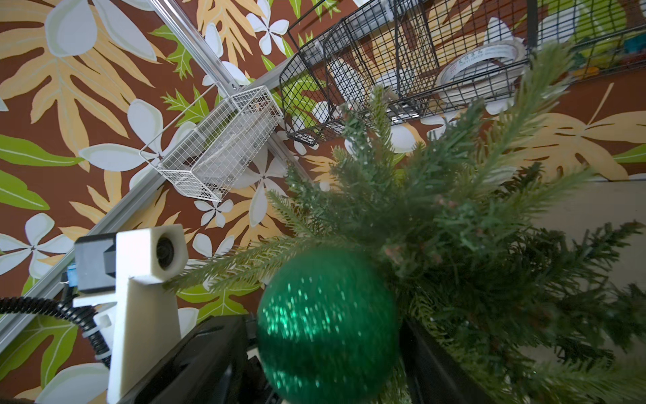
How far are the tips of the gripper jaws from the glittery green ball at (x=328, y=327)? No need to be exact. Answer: My estimate: 1 in.
